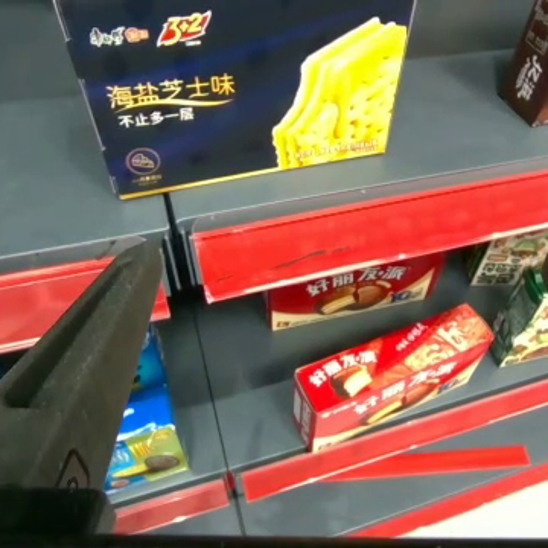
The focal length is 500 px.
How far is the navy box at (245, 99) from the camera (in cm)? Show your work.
True span ≈ 16.5 cm
Endpoints: (84, 99), (395, 99)
Span in the image = 395 - 84 = 311 px
Distance = focal length · true span / span in the image = 500 · 16.5 / 311 = 26.5 cm
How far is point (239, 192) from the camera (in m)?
0.298
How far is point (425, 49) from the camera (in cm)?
41.4
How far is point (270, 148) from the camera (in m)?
0.295
